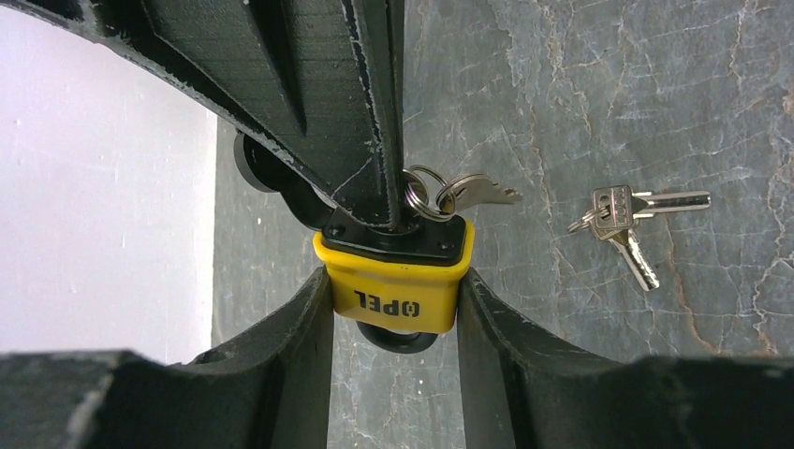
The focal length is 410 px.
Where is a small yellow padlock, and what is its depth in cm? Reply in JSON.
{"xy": [395, 273], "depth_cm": 12.0}
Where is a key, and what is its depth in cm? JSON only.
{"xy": [475, 191], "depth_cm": 12.6}
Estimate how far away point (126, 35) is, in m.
0.089
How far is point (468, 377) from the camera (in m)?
0.116
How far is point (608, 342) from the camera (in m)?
0.174
